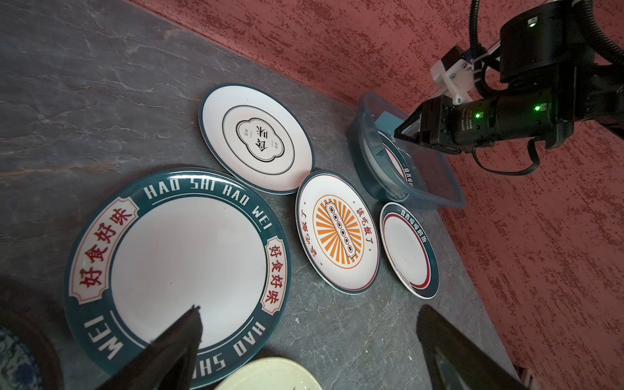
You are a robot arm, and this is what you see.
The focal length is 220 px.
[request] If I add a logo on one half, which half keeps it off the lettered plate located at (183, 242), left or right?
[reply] right
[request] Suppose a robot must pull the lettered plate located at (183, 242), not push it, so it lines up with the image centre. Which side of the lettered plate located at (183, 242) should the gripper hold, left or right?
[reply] right
